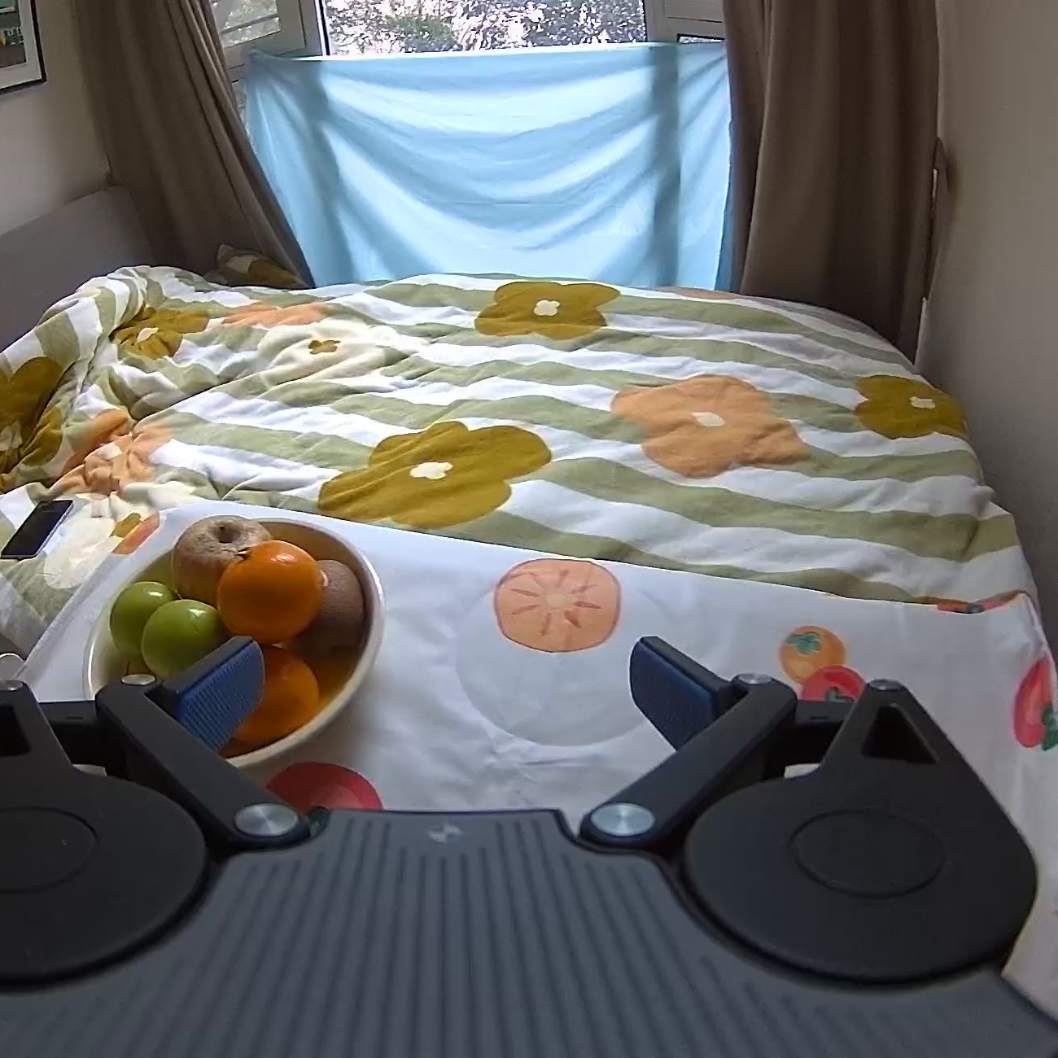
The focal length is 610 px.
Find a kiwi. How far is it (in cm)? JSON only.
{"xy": [341, 603], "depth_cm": 35.1}
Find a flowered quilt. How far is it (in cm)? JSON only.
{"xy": [516, 391], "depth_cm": 94.2}
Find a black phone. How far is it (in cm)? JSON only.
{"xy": [37, 530], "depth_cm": 81.0}
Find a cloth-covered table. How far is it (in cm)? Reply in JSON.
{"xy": [516, 717], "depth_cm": 31.9}
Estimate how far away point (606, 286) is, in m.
1.182
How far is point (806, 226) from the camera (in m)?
1.105
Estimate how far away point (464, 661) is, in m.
0.354
